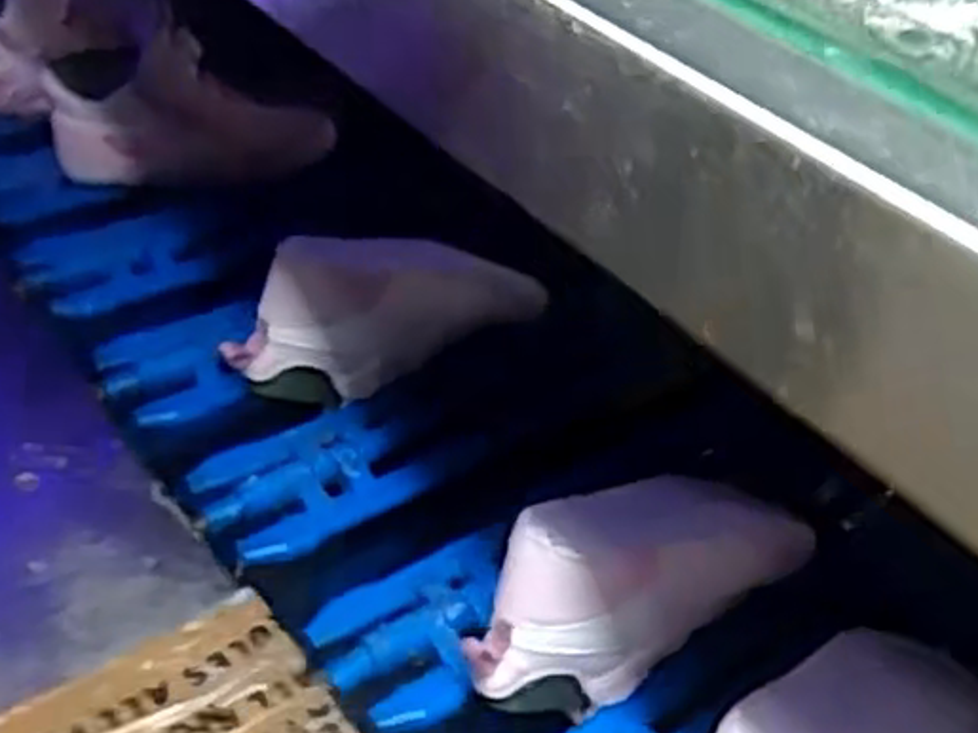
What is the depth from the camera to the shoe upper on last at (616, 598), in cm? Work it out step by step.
Edges: (481, 698), (754, 496)
Physical size parallel to the image plane ≈ 18.2 cm
Size in the image = √((754 − 481)² + (698 − 496)²) = 340 px
Focal length ≈ 1230 px
Distance from the camera = focal length × physical size ÷ size in the image = 1230 × 18.2 ÷ 340 = 65.8 cm
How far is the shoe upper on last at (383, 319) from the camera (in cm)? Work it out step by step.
Edges: (257, 302), (543, 311)
Physical size parallel to the image plane ≈ 19.0 cm
Size in the image = √((543 − 257)² + (311 − 302)²) = 286 px
Distance from the camera = focal length × physical size ÷ size in the image = 1230 × 19.0 ÷ 286 = 81.7 cm
